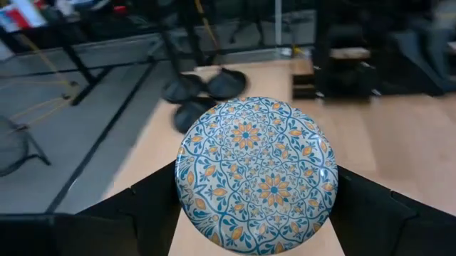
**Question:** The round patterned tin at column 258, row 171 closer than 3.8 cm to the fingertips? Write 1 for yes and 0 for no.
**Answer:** 1

